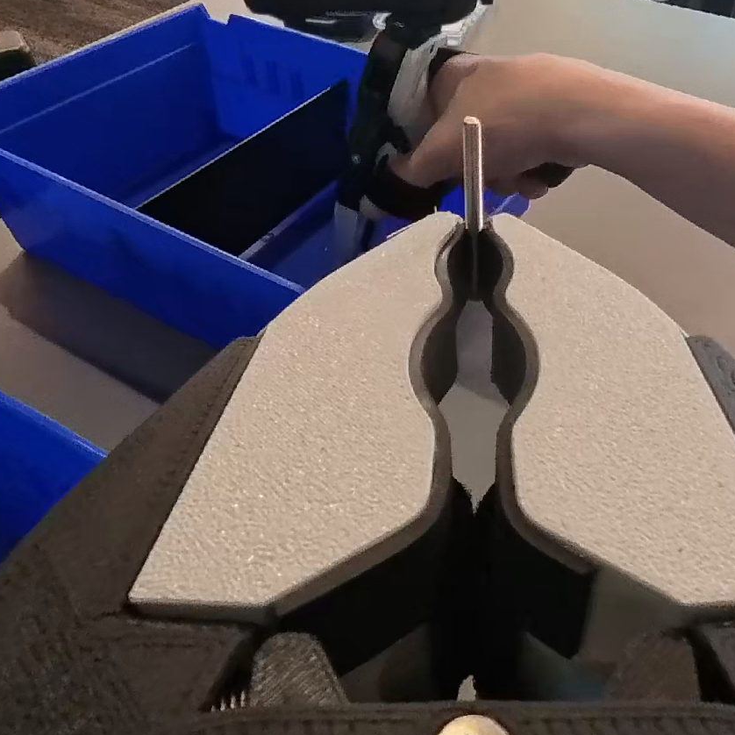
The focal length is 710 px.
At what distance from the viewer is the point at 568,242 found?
1.582 ft

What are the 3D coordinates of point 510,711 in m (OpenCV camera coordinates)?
(0.011, 0.025, 0.055)

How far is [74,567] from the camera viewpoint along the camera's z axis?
0.247ft

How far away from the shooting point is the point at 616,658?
71 mm

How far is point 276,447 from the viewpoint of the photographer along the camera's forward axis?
0.08 metres

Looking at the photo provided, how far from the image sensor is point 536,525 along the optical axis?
0.07 metres

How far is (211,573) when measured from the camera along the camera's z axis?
7.3cm

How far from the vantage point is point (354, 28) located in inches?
27.24

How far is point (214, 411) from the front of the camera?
0.292ft

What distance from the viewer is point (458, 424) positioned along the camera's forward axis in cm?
38.9
